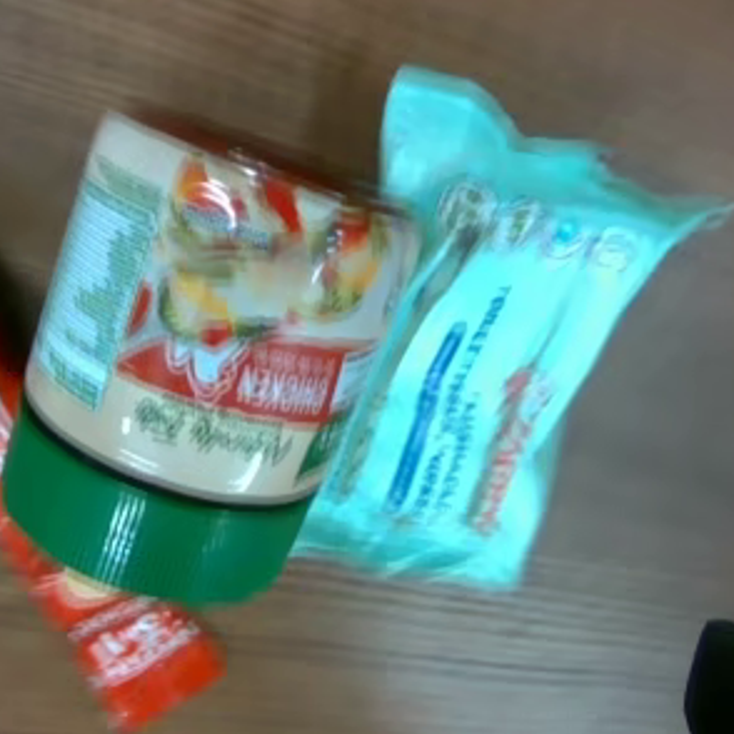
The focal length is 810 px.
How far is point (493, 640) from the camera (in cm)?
26.2
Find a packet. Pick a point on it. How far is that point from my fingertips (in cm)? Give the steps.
Where the fingertips would meet: at (298, 656), depth ≈ 9.5 cm
Packet: at (552, 235), depth ≈ 18.4 cm
Ahead = object depth − fingertip depth = 18.4 − 9.5 = 8.9 cm
Right of the fingertips ≈ 5.8 cm
Down from the fingertips ≈ -6.3 cm
Total distance = √(ahead² + right² + down²) = √(8.9² + 5.8² + (-6.3)²) = 12.4 cm
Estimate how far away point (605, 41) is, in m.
0.20
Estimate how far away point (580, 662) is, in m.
0.27
